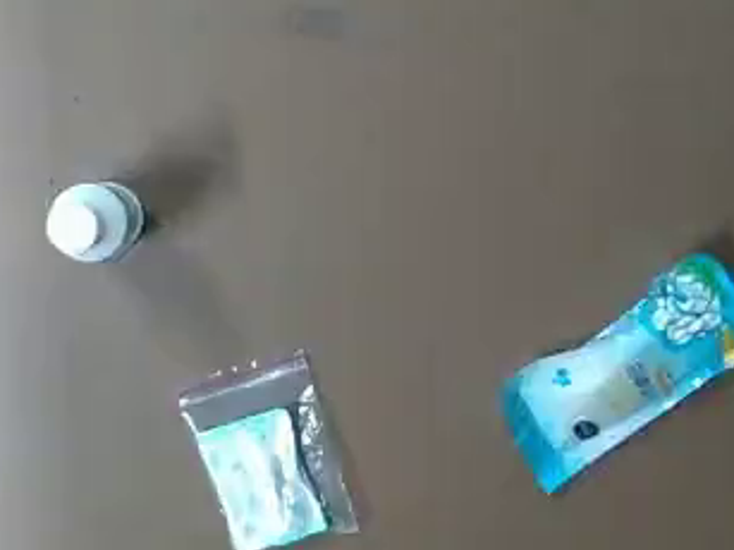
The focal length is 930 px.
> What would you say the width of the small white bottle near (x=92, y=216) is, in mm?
Just about 46 millimetres.
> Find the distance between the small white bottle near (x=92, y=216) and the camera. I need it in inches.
Around 20.4 inches.
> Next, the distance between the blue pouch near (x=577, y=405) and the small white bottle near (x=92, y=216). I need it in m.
roughly 0.330 metres
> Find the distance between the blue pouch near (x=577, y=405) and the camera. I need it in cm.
Approximately 59.8 centimetres.
